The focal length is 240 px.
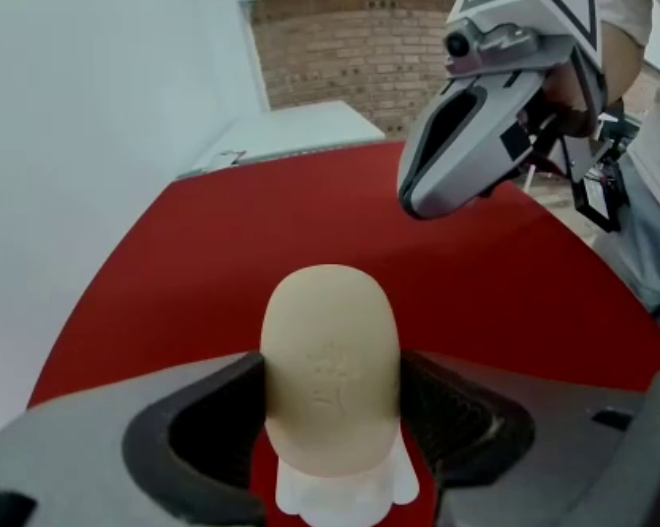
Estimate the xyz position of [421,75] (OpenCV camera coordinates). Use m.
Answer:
(0.629, -1.267, 1.272)

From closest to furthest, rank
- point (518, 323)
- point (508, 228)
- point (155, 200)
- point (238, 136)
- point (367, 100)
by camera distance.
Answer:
point (518, 323)
point (508, 228)
point (155, 200)
point (238, 136)
point (367, 100)

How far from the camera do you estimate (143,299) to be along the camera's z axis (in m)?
0.281

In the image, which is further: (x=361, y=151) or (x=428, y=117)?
(x=361, y=151)

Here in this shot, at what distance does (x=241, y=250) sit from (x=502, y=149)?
0.324 metres

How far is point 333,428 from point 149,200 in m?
0.647

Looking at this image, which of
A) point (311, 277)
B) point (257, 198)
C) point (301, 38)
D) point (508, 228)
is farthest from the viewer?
point (301, 38)

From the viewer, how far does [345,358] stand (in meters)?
0.081

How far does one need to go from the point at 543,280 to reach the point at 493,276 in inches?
2.63

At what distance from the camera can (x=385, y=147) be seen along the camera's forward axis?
0.559 metres

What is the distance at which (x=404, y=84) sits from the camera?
131.0cm

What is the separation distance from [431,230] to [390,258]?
0.083m

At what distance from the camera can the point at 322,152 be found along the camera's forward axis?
58.4cm

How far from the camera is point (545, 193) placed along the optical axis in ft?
5.038

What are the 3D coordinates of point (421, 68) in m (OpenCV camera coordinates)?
(0.623, -1.297, 1.242)

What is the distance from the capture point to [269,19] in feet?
3.128

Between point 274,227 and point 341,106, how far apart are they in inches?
38.48

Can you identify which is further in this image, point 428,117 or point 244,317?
point 244,317

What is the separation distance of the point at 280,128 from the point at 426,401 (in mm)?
965

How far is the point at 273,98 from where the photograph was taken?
4.248 ft

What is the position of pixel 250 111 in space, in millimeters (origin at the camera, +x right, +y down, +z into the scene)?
(-454, -855, 1158)

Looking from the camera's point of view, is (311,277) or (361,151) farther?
(361,151)

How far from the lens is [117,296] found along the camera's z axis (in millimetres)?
287
